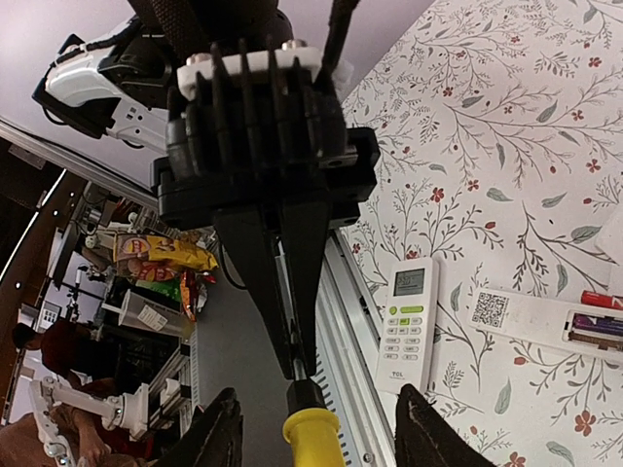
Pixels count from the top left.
Looking through the camera, pixel x=194, y=338 is about 0.733 m away.
The camera's distance to pixel x=81, y=26 comes out to 0.436 m.
Of the pair pixel x=577, y=124 and pixel x=453, y=205, the one farther out is pixel x=453, y=205.
The scene depth at pixel x=268, y=452 is 0.394 m.
By my estimate, pixel x=73, y=135 is 0.558 m from the camera.
Pixel x=100, y=226 lies at roughly 0.827 m from the camera.
